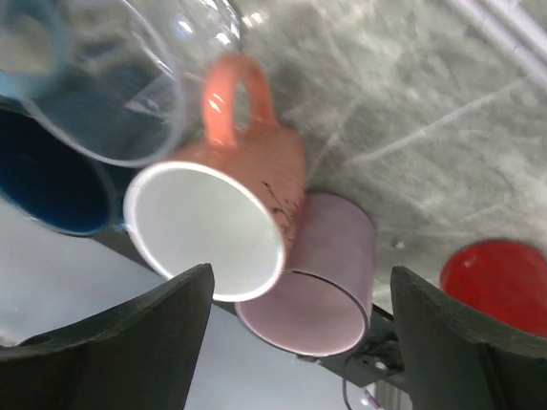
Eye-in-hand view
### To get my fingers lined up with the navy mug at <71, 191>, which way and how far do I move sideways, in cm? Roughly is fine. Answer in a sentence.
Measured sideways from the fingers, the position of the navy mug at <71, 191> is 16 cm to the left.

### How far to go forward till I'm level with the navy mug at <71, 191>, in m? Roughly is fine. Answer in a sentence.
The approach depth from the fingertips to the navy mug at <71, 191> is about 0.10 m.

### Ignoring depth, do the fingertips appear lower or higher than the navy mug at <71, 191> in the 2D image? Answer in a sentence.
The fingertips are lower in the 2D image.

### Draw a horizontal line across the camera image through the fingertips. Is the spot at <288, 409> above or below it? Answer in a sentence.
In the camera image, the spot at <288, 409> is below the fingertips.

